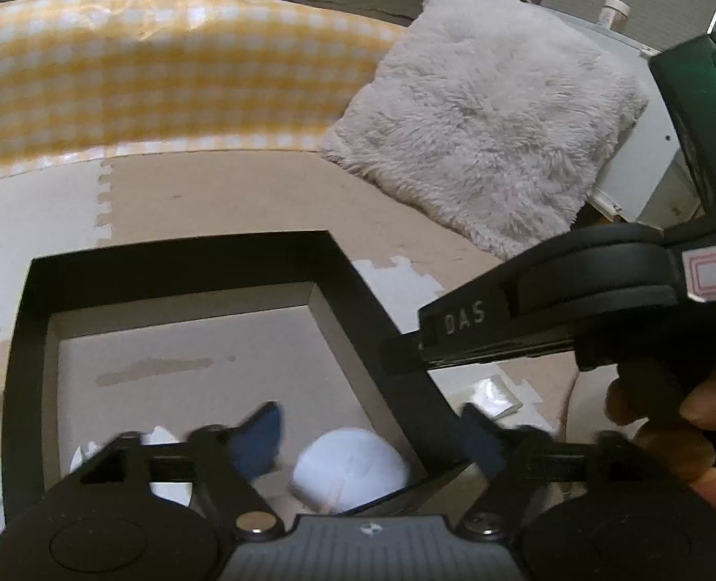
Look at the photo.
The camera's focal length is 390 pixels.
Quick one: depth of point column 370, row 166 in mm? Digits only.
504
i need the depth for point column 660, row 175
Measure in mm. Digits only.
392
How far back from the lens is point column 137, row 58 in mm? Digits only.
328
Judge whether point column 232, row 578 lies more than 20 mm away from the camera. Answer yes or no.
yes
